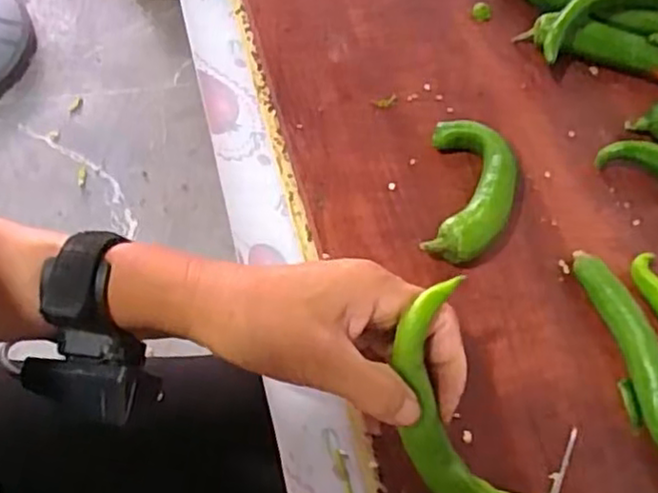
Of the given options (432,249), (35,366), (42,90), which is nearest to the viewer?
(35,366)

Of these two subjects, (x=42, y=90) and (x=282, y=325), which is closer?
(x=282, y=325)

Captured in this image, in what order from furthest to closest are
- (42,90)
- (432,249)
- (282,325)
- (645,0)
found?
1. (42,90)
2. (645,0)
3. (432,249)
4. (282,325)

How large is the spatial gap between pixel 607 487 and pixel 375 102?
27.0 centimetres

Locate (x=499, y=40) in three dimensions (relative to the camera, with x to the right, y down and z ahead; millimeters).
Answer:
(127, -155, 521)

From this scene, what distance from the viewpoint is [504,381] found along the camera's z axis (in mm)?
388

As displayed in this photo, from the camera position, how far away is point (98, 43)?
1.400 metres

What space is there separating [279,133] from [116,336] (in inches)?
7.47

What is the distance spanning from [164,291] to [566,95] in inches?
13.34

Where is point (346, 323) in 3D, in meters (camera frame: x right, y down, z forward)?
(0.007, 0.034, 0.309)

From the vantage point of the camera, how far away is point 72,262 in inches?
12.43

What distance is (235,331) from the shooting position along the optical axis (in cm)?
30.3

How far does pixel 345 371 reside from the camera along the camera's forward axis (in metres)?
0.300

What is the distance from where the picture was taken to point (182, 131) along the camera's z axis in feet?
4.260

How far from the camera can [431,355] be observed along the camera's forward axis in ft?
1.062

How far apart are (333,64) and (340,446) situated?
0.870ft

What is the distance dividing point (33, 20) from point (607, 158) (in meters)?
1.280

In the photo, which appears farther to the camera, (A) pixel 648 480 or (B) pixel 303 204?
(B) pixel 303 204

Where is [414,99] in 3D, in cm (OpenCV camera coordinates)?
(5.9, -10.3, 48.0)

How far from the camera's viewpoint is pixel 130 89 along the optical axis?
1.339 m

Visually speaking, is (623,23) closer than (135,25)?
Yes

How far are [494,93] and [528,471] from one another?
0.255 metres

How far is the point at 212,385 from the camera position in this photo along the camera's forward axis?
53.0cm
